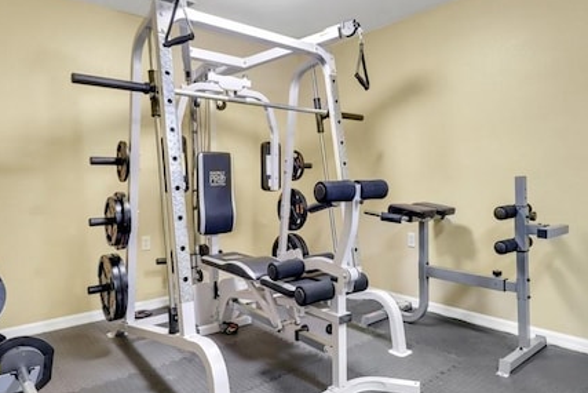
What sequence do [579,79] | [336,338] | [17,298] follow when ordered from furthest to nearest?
[17,298] > [579,79] > [336,338]

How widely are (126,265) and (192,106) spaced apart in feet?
4.01

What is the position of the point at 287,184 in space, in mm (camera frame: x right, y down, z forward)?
(-42, -98, 3226)

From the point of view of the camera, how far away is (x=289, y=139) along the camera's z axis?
3153 millimetres

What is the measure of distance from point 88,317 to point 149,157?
135 centimetres

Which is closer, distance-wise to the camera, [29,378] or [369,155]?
[29,378]

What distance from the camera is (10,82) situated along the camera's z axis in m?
3.01

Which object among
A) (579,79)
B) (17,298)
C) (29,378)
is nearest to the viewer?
(29,378)

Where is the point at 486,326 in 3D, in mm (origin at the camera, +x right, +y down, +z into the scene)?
(1423, 951, 2889)

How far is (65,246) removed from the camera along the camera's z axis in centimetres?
323

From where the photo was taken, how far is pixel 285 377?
2.30 meters

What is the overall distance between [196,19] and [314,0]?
136 centimetres

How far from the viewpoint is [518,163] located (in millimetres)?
2703

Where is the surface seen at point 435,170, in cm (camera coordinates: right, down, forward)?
(115, -21, 321)

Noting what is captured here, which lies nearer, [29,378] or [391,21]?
[29,378]

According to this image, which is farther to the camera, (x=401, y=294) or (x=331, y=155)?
(x=331, y=155)

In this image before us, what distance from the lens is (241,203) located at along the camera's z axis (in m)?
4.17

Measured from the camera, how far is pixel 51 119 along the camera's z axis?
3169mm

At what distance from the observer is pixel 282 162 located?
342 cm

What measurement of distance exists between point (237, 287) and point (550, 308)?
2.08m

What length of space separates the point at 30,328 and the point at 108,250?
2.36ft

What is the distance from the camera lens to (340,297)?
195cm

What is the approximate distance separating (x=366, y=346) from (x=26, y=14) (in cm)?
330
